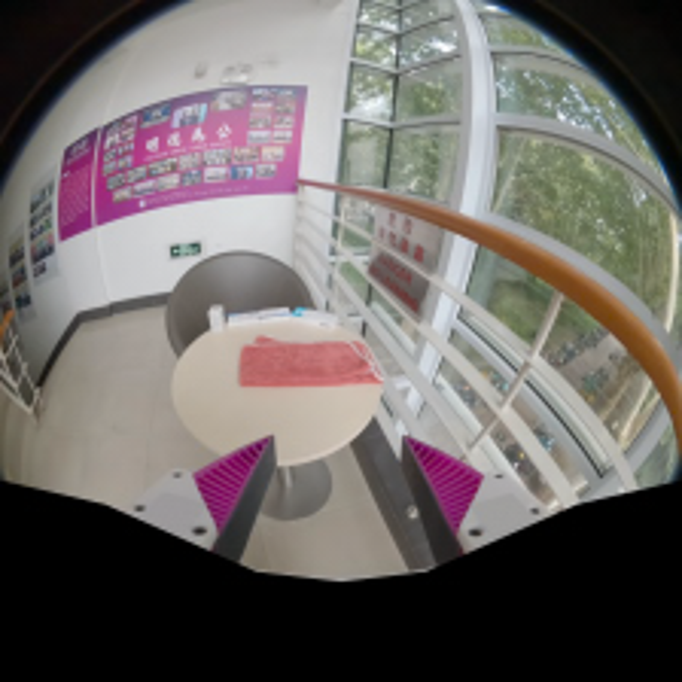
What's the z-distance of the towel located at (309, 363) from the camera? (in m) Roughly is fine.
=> 0.7
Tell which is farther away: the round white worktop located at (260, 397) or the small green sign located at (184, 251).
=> small green sign
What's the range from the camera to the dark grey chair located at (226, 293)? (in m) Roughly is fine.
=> 1.4
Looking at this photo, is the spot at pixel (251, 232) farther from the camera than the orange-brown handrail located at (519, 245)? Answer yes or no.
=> yes
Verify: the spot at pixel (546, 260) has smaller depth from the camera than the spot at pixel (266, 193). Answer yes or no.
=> yes
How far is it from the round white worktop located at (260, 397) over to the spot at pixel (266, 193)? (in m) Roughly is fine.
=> 2.2
